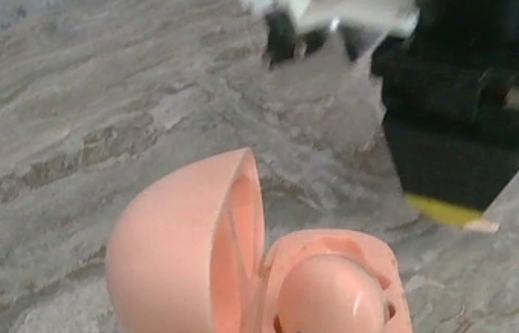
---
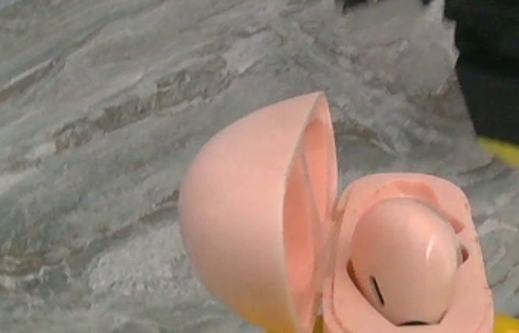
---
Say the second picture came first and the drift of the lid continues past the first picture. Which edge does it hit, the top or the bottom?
The bottom
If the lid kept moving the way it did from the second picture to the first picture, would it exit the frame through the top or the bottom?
The bottom
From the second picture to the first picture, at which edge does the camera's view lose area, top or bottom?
Bottom
